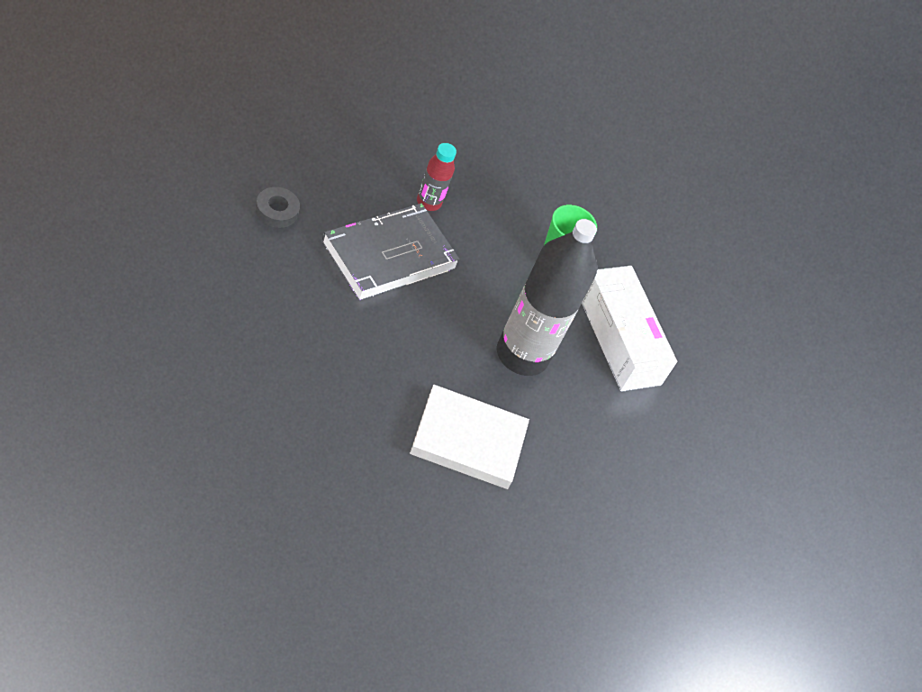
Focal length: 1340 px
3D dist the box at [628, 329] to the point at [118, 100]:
0.9 m
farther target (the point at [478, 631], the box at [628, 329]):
the box at [628, 329]
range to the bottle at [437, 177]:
2.2 m
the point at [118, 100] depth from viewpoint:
2.2 m
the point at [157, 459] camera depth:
1.9 m
